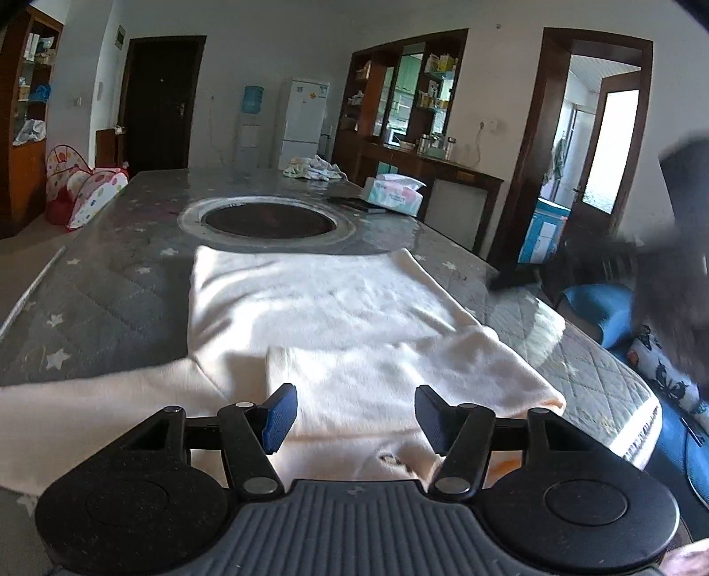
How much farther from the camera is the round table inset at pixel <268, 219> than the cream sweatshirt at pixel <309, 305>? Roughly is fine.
Approx. 24 centimeters.

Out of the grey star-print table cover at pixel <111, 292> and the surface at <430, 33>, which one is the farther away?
The surface at <430, 33>.

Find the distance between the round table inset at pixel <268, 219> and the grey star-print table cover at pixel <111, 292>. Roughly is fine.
Approx. 32 centimeters.

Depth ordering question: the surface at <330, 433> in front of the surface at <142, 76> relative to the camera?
Yep.

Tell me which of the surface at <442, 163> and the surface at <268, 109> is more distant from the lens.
The surface at <268, 109>.

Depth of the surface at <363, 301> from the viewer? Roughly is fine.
Approx. 33 centimeters.

